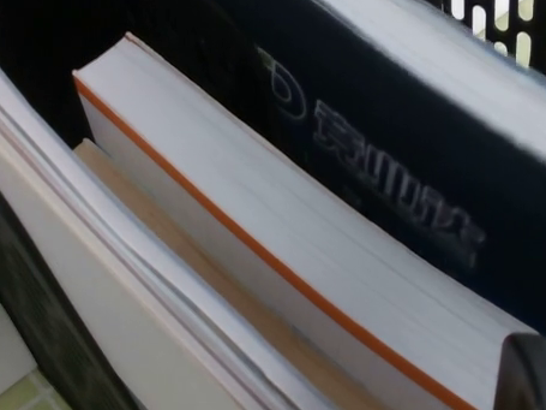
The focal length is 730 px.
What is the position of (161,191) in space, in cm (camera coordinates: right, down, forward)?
(-2.9, -0.3, 19.0)

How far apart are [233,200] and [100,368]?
9.8cm

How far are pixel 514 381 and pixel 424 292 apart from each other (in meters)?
0.057

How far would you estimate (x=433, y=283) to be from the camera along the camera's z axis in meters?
0.164

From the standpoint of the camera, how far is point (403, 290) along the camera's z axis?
6.39 inches

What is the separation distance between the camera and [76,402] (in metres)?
0.391

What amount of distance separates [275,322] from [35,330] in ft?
0.629

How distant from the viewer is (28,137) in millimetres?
141

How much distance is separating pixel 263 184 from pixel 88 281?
46mm

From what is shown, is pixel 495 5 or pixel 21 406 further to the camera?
pixel 21 406

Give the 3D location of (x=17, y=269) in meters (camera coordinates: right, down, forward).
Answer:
(-0.088, 0.022, 0.253)

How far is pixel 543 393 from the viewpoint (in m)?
0.093

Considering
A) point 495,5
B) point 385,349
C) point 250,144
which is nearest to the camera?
point 385,349

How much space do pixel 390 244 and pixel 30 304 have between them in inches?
6.81

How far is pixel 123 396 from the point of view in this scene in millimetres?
241

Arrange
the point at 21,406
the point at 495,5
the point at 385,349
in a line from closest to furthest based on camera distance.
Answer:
1. the point at 385,349
2. the point at 495,5
3. the point at 21,406

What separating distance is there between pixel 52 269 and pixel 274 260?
0.215ft

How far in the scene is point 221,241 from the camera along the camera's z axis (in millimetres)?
180

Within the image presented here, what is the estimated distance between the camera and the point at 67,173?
5.42 inches

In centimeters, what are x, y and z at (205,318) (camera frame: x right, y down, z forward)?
(-1.2, 1.9, 12.6)

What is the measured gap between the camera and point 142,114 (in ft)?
0.610

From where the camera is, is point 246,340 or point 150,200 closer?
point 246,340

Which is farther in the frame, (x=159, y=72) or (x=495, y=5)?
(x=495, y=5)
